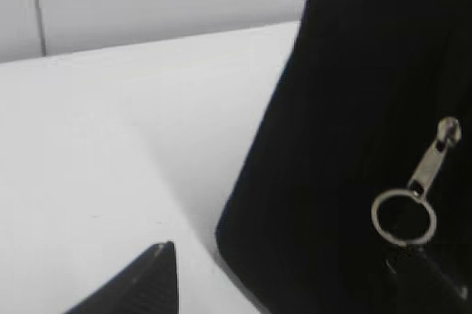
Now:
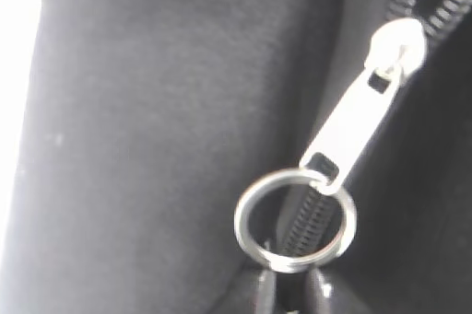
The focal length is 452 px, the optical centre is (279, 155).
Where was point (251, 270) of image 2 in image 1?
on the gripper
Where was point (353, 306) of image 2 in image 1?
on the gripper
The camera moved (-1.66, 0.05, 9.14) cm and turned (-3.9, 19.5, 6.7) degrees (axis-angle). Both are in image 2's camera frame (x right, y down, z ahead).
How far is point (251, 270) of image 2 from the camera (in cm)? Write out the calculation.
In image 1: it moves with the camera, so can't triangulate
Estimated depth: about 10.2 cm
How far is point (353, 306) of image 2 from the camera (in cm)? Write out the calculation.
In image 1: it moves with the camera, so can't triangulate
Estimated depth: about 8.6 cm
